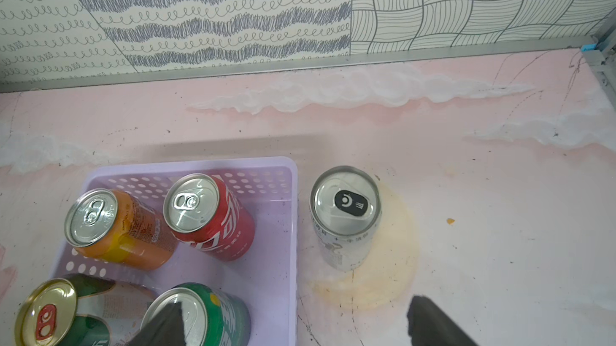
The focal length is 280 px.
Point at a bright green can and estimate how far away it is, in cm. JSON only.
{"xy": [80, 315], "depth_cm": 23.8}
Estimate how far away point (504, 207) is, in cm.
33.4
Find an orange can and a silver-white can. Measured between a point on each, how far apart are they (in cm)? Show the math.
Orange can: pixel (117, 229), depth: about 27.1 cm
Silver-white can: pixel (344, 196), depth: about 21.6 cm
Offset in the image plane: about 21.2 cm
Depth offset = 27.1 - 21.6 = 5.5 cm
Straight-line distance = sqrt(offset in the image plane^2 + depth offset^2) = sqrt(21.2^2 + 5.5^2) = 21.9 cm
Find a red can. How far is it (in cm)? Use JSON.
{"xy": [206, 217], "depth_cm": 25.8}
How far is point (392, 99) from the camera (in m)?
0.428
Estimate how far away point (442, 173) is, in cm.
36.4
